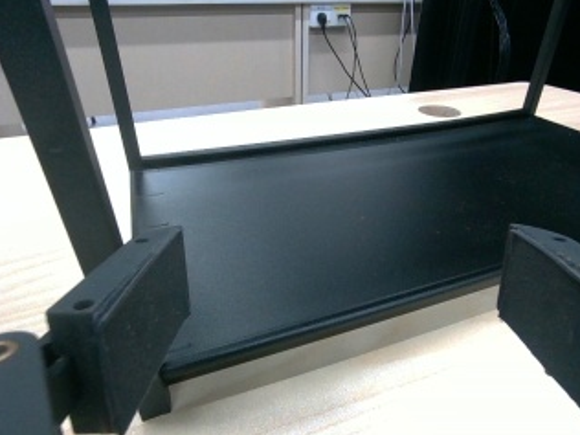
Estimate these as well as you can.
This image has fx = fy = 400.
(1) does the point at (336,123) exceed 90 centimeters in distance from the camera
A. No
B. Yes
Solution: A. No
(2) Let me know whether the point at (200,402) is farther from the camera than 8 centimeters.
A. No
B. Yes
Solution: B. Yes
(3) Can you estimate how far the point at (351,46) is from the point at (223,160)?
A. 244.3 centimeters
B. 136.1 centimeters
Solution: B. 136.1 centimeters
